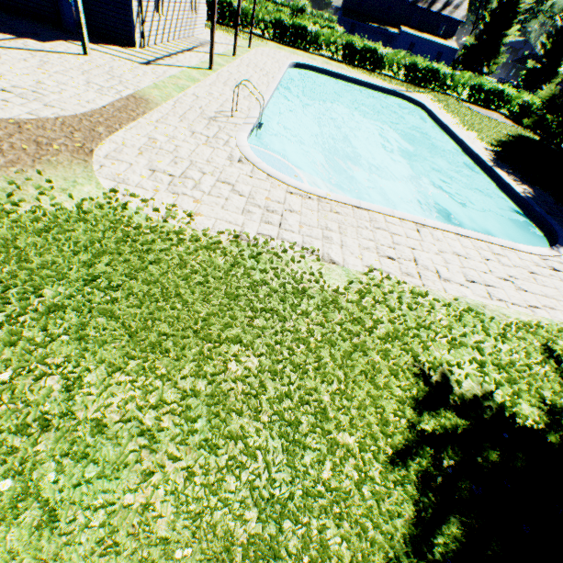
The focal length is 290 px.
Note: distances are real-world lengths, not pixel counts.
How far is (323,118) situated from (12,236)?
2449 cm

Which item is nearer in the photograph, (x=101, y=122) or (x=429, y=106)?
(x=101, y=122)

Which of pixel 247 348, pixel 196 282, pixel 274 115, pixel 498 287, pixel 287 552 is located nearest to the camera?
pixel 287 552

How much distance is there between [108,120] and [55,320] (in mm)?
6077

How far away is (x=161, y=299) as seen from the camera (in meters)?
3.70

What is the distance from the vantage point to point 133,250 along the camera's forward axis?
420 centimetres

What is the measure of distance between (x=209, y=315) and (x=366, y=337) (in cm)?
214

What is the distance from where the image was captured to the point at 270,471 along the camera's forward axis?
8.61 feet

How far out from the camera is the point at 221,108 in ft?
31.9

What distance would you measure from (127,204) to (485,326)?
6262 millimetres

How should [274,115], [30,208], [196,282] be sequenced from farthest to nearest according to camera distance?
[274,115] → [30,208] → [196,282]

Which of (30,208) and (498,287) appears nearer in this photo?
(30,208)

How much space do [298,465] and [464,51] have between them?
211ft

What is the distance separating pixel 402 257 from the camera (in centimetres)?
580

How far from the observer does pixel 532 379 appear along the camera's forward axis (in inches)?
166

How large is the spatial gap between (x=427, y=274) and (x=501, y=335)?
1.53 meters

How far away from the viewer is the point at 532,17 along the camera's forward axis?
77117mm

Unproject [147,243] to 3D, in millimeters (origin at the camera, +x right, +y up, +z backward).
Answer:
(-1973, 552, -4335)

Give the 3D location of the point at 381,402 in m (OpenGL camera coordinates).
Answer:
(1.16, -1.40, -3.38)

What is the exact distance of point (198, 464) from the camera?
2591 mm

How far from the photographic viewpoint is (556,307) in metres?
5.81

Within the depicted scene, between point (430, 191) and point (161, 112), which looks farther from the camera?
point (430, 191)

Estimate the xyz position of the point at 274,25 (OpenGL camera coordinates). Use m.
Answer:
(-0.65, 22.46, -26.02)
